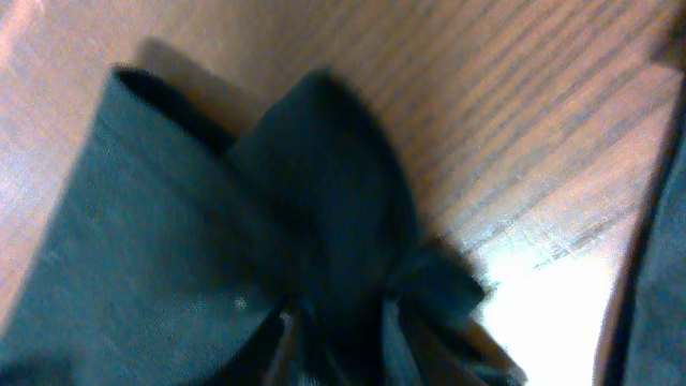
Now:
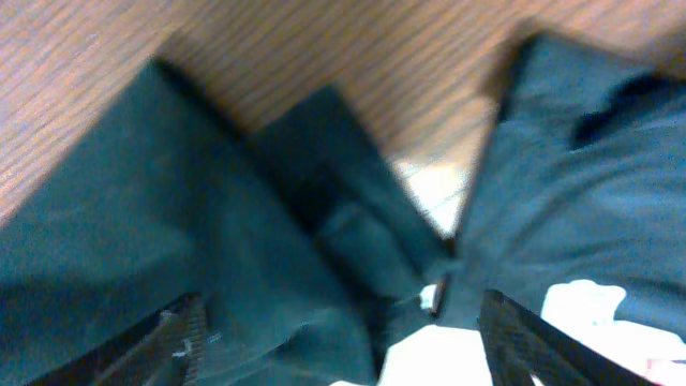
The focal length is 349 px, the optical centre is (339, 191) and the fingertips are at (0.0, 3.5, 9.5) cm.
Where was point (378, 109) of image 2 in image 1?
[493, 105]
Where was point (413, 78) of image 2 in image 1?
[544, 51]
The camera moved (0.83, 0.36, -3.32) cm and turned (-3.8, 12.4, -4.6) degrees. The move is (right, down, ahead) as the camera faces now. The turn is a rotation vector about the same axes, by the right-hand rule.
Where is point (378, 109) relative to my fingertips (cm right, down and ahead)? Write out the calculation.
In image 1: (493, 105)
Lens distortion: small
With the camera's turn undone = (493, 105) rotated by (3.8, -12.4, 4.6) degrees = (418, 96)
Disparity in x = 418 - 378 = 40 px
Pixels from centre = 418 - 339 = 79 px
Depth = (focal length * move right - pixels from centre * move ahead) / disparity = (349 * 0.83 - 79 * (-3.32)) / 40 = (289.67 - (-262.28)) / 40 = 551.95 / 40 = 13.8 cm
Right of the camera = (x - centre x) * depth / focal length = (378 - 339) * 13.8 / 349 = 1.5 cm
Down from the camera = (y - centre y) * depth / focal length = (109 - 191) * 13.8 / 349 = -3.2 cm
From the fingertips = (right, down, depth) - fingertips = (1.5, -3.2, 13.8) - (0.0, 3.5, 9.5) = (1.5, -6.7, 4.3) cm
Between the fingers? no
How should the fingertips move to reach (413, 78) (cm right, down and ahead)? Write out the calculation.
In image 1: (544, 51)
Lens distortion: small
With the camera's turn undone = (544, 51) rotated by (3.8, -12.4, 4.6) degrees = (467, 52)
Disparity in x = 467 - 413 = 54 px
Pixels from centre = 467 - 339 = 128 px
Depth = (focal length * move right - pixels from centre * move ahead) / disparity = (349 * 0.83 - 128 * (-3.32)) / 54 = (289.67 - (-424.96)) / 54 = 714.63 / 54 = 13.2 cm
Right of the camera = (x - centre x) * depth / focal length = (413 - 339) * 13.2 / 349 = 2.8 cm
Down from the camera = (y - centre y) * depth / focal length = (78 - 191) * 13.2 / 349 = -4.3 cm
From the fingertips = (right, down, depth) - fingertips = (2.8, -4.3, 13.2) - (0.0, 3.5, 9.5) = (2.8, -7.8, 3.7) cm
Between the fingers? no
